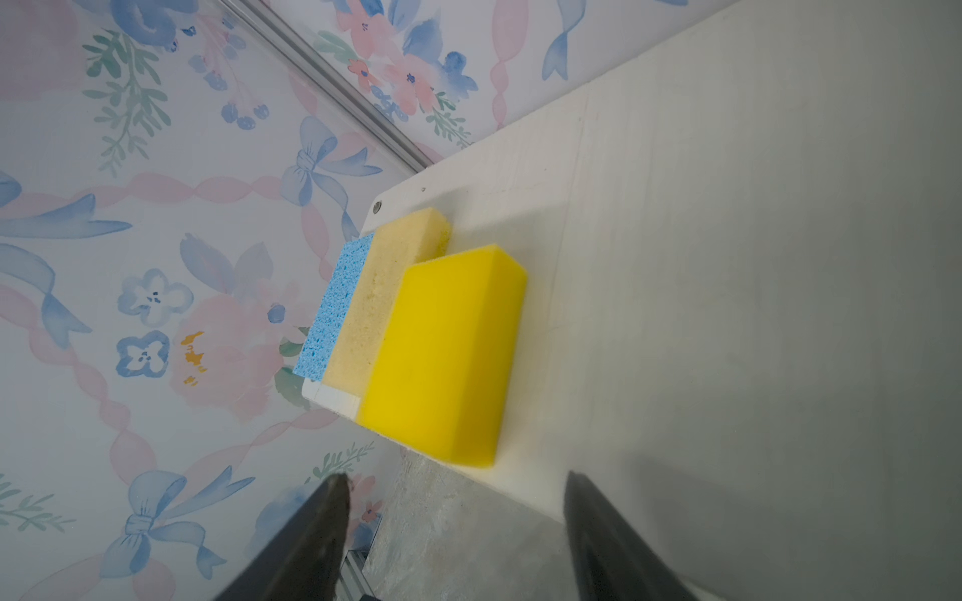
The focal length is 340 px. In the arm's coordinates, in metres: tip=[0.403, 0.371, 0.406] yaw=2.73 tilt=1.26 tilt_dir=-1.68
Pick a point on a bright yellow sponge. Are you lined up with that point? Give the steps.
Bright yellow sponge: at (447, 353)
Spot straight below the gripper: (532, 510)
Gap right in the picture ≈ -0.016 m
Gap up in the picture ≈ 0.053 m
Picture right, in the arm's axes = (cos(yaw), sin(yaw)) = (cos(2.73), sin(2.73)) = (-0.916, 0.400)
Picture up, in the arm's axes = (-sin(yaw), cos(yaw)) = (-0.400, -0.916)
Move = gap right * picture right + gap up * picture up = -0.016 * (-0.916, 0.400) + 0.053 * (-0.400, -0.916) = (-0.007, -0.055) m
New position = tip + move = (0.403, 0.371) + (-0.007, -0.055) = (0.396, 0.316) m
Distance to move = sqrt((-0.007)^2 + (-0.055)^2) = 0.055 m
Lined up (within 0.02 m)? 0.055 >= 0.02, so no
